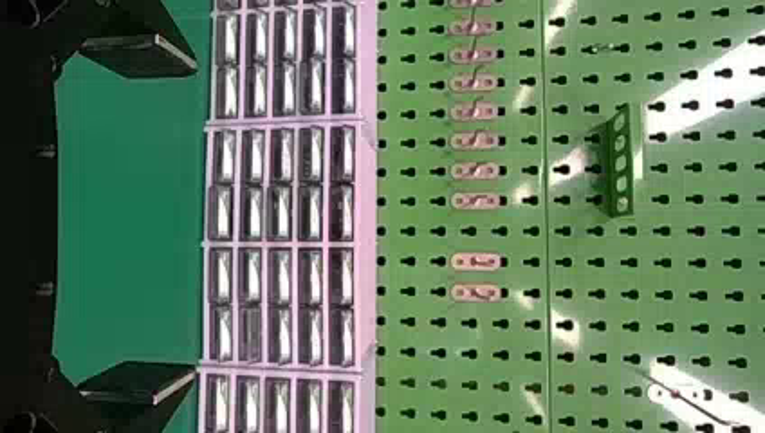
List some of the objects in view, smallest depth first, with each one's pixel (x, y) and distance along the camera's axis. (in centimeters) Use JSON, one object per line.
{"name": "pink storage rack", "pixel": [219, 396], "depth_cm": 51.3}
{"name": "white pegboard hook", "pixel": [693, 396], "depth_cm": 58.1}
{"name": "green tool holder", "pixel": [621, 136], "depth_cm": 58.2}
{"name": "green pegboard", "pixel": [590, 255], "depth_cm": 61.5}

